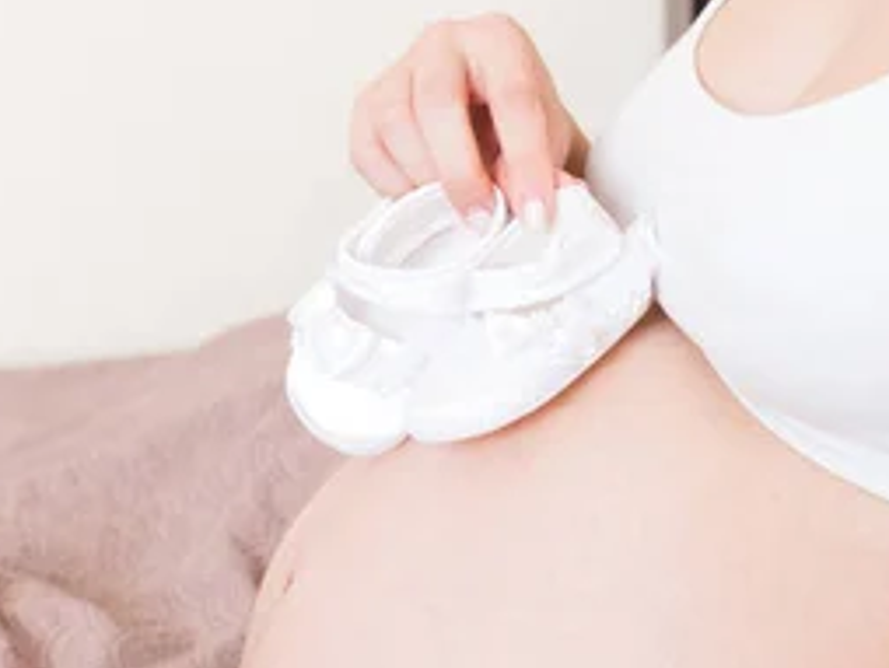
Q1. Less than 400 millimeters between the lens and the white tank top?
A1. nope

Q2. Checking: how far is the pair of white baby booties from my camera right now in mm? Just the number.
A2. 953

Q3. Could you estimate how far the point at (862, 438) is from the camera in mm? Just the number.
A3. 879

Q4. depth of the point at (764, 267)
[mm] Just the number.
A4. 878

Q5. Tell me how far into the scene the point at (397, 414) sits, measured from the camera. [mm] Just the number.
A5. 970

Q6. Say the depth of the point at (642, 274). [mm] Just the number.
A6. 950

